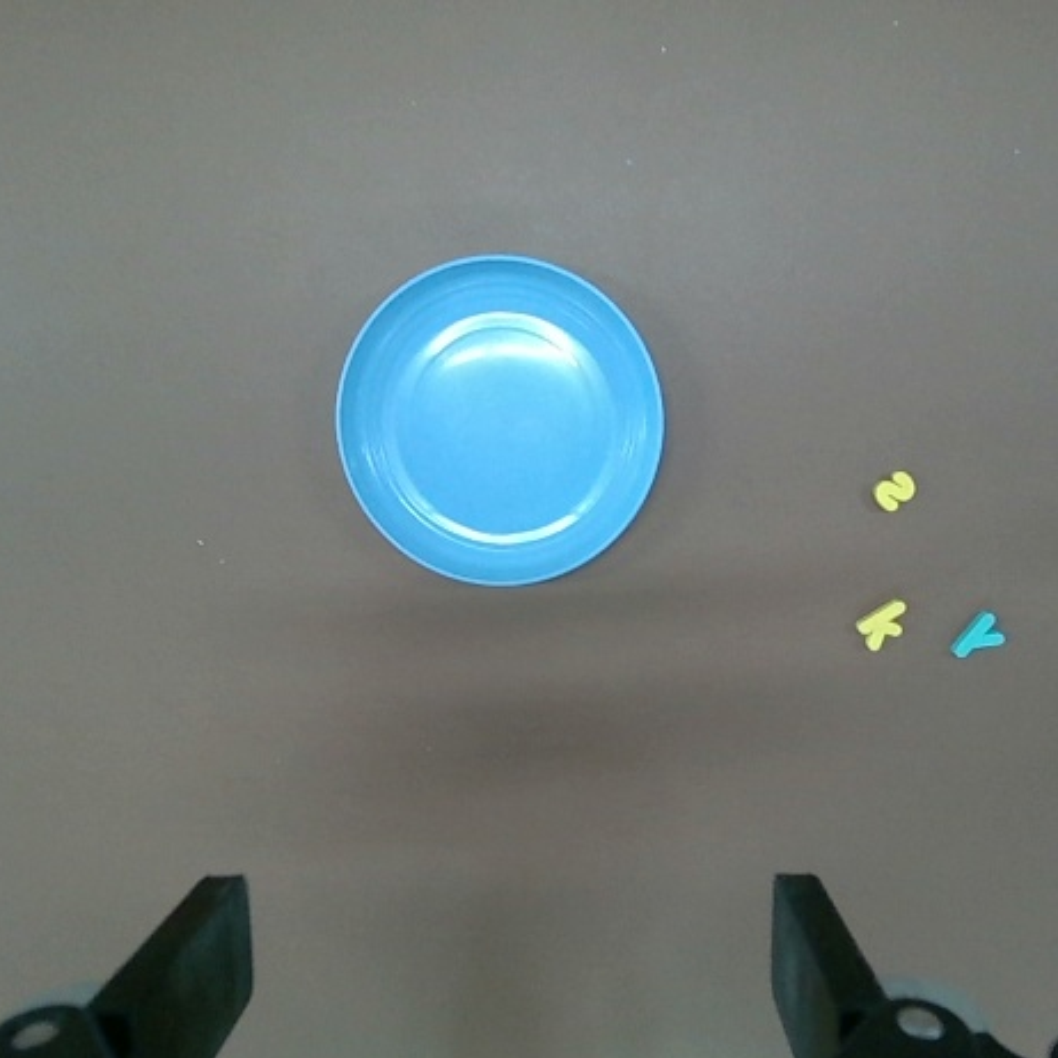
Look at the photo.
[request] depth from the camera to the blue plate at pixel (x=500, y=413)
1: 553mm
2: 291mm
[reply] 1
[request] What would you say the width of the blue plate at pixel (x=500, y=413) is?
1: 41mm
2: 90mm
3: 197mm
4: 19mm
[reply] 3
